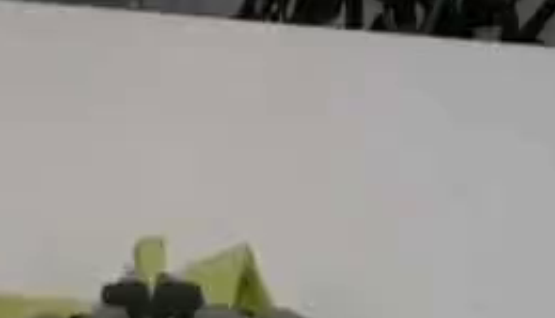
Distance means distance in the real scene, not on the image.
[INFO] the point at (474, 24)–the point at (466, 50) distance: 66 centimeters
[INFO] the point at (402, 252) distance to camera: 34 centimeters
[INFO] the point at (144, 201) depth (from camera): 34 centimeters
